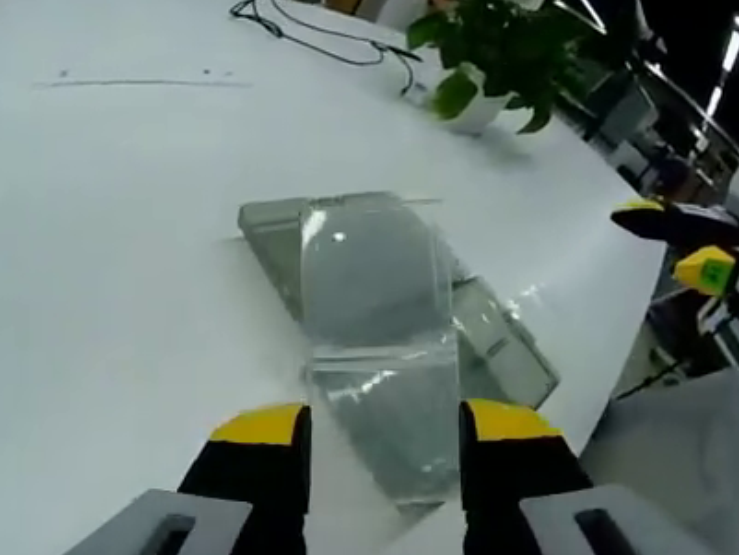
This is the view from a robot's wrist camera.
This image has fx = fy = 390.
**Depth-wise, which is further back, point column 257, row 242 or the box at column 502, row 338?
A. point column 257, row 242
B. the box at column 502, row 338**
B. the box at column 502, row 338

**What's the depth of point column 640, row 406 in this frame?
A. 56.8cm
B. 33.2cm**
B. 33.2cm

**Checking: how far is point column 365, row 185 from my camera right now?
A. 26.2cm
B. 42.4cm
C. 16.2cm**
B. 42.4cm

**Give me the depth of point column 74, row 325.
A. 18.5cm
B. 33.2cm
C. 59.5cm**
A. 18.5cm

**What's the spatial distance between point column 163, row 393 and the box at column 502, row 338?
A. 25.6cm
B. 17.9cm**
A. 25.6cm

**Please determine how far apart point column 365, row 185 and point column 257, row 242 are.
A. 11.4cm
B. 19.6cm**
B. 19.6cm

